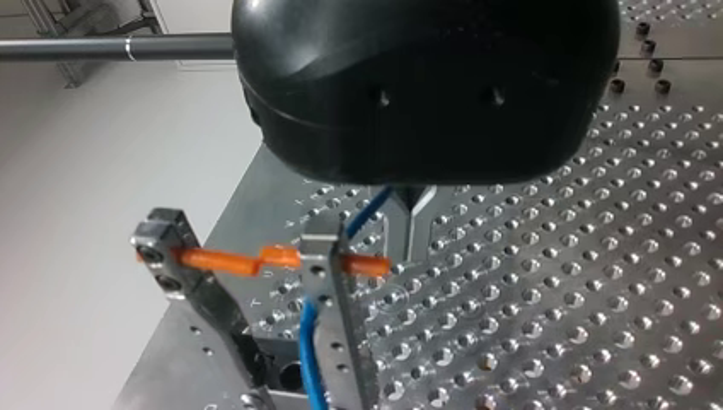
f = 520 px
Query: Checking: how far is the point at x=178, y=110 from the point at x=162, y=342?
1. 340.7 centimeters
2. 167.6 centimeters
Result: 2. 167.6 centimeters
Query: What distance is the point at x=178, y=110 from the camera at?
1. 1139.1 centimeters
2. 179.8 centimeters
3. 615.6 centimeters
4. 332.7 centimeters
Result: 2. 179.8 centimeters
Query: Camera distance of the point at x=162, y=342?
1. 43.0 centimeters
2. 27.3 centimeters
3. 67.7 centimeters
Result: 2. 27.3 centimeters
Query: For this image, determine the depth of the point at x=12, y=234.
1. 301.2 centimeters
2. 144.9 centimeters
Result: 2. 144.9 centimeters
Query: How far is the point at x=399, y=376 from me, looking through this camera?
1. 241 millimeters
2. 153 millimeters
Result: 1. 241 millimeters
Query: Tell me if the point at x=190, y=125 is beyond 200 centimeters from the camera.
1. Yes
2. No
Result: 2. No
